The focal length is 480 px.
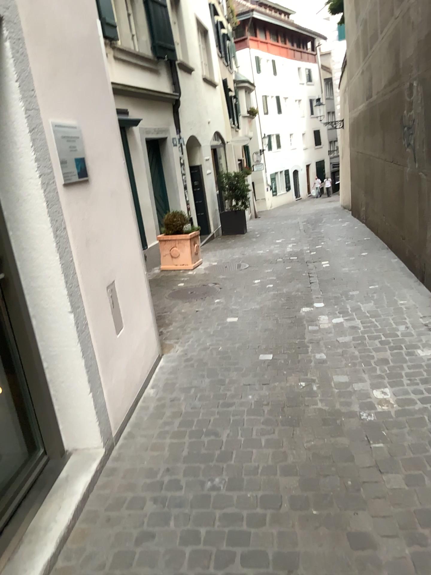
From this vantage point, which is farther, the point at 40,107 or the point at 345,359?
the point at 345,359

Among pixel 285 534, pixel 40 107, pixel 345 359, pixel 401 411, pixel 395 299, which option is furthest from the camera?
pixel 395 299

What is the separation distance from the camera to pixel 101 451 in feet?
8.18

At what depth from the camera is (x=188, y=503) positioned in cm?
214

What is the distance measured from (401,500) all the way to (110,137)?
8.76ft

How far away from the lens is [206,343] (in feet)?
13.4

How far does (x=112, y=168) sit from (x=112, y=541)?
87.7 inches

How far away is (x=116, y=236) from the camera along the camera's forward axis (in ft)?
10.2

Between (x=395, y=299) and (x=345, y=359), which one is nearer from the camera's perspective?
(x=345, y=359)

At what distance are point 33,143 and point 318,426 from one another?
2.03m

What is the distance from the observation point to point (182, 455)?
2.49 m

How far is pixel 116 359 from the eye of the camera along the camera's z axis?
2.84m

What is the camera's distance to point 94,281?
8.68ft

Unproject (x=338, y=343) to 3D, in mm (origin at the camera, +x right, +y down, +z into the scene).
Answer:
(967, 456, 3771)

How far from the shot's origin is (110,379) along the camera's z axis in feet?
8.91

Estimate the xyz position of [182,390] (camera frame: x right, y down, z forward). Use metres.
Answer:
(-0.23, 0.71, 3.25)

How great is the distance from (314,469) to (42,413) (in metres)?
1.36

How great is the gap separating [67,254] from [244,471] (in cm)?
135

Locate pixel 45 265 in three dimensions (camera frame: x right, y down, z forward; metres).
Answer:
(-0.80, -0.10, 2.23)

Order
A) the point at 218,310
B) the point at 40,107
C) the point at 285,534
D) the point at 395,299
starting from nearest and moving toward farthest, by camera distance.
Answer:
the point at 285,534 → the point at 40,107 → the point at 395,299 → the point at 218,310

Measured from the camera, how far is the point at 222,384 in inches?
129

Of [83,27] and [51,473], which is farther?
[83,27]

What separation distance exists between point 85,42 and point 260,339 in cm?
252
